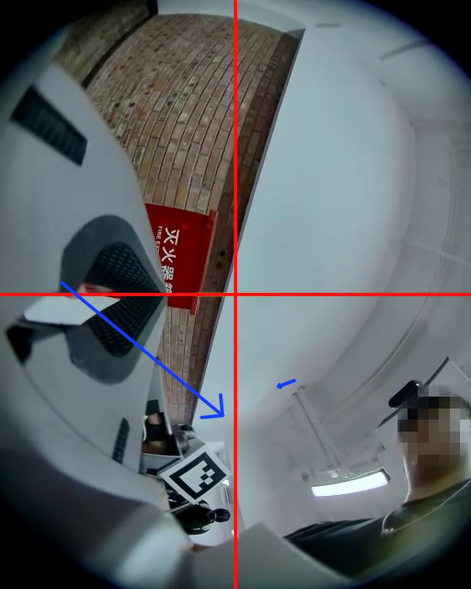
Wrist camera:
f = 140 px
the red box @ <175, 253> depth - 40.3 cm.
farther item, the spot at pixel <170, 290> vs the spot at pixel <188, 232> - The spot at pixel <170, 290>.
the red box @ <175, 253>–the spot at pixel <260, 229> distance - 45.8 cm.
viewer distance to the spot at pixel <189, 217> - 36.8 cm.
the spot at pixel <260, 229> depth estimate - 66.5 cm.
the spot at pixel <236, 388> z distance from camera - 134.3 cm.
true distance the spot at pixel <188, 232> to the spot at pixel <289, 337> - 106.7 cm.
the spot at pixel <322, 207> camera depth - 65.5 cm.
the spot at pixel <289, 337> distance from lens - 108.9 cm.
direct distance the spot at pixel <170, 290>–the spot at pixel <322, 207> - 90.5 cm.
